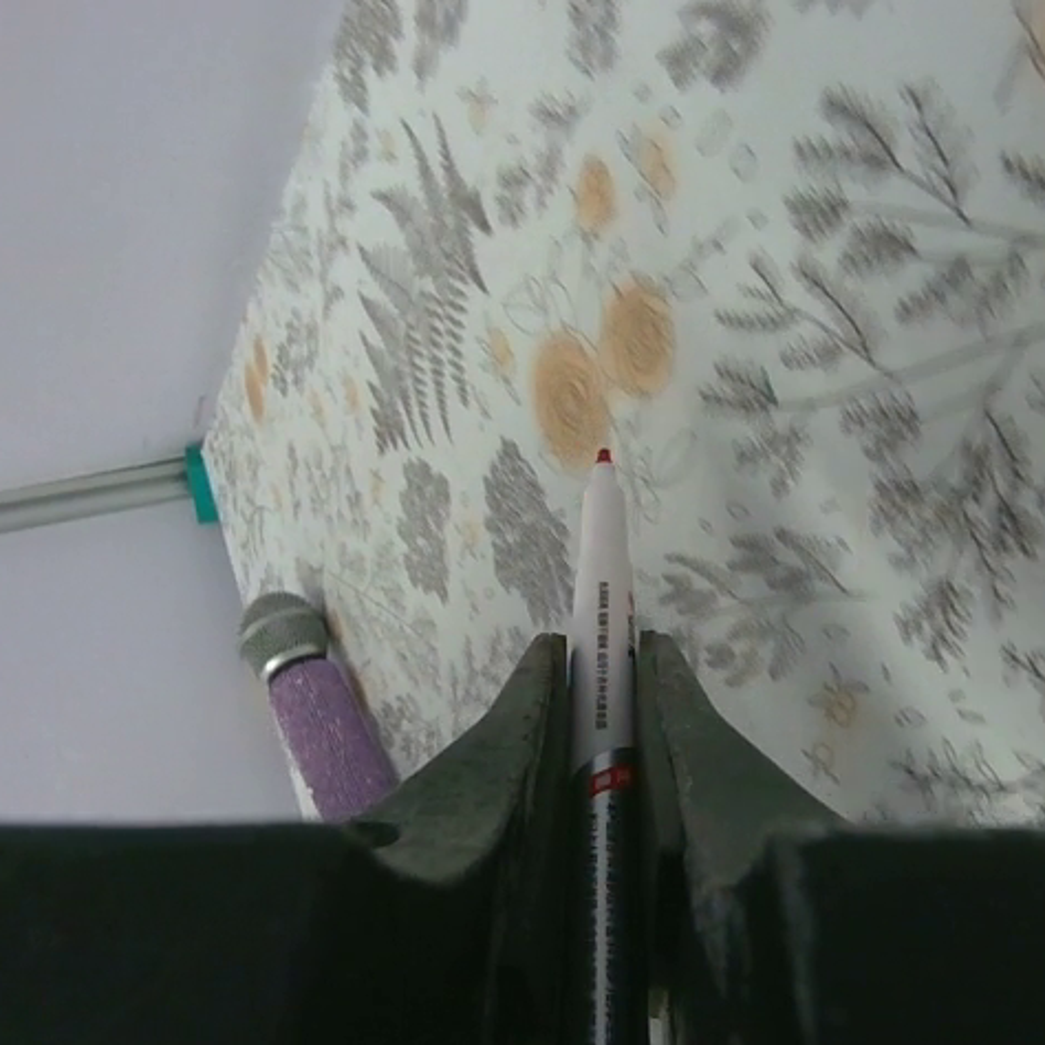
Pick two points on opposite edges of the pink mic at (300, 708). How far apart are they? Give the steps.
Physical size ≈ 4.2 cm
Opposite edges: (275, 721), (347, 685)
Size in the image = sqrt((347 - 275)^2 + (721 - 685)^2) = 80 px
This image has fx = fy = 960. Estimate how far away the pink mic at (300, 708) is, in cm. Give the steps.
Depth = focal length * physical size / size in the image = 960 * 4.2 / 80 = 50.4 cm
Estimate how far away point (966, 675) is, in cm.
17.4
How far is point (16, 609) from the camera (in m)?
0.782
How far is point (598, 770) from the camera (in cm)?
10.7
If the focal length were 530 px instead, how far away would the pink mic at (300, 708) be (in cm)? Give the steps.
Depth = focal length * physical size / size in the image = 530 * 4.2 / 80 = 27.8 cm
